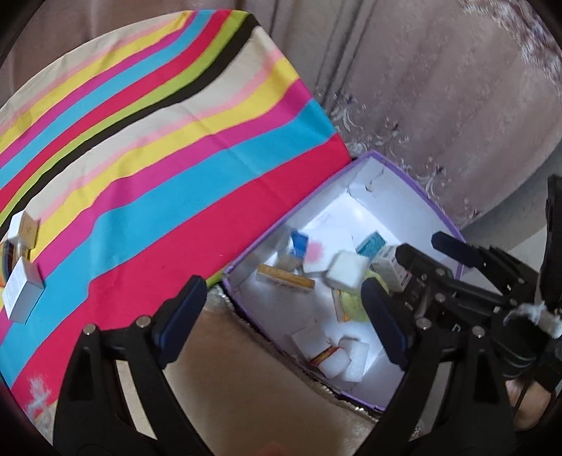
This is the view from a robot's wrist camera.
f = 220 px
the depth at pixel (x=215, y=194)?
Around 24.0 cm
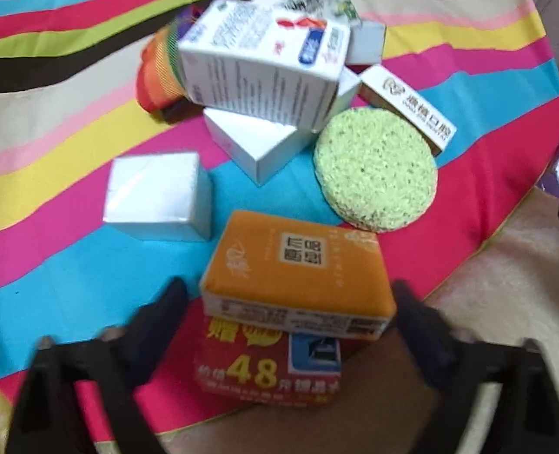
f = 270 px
the depth at pixel (x=256, y=176)?
Around 13.8 cm
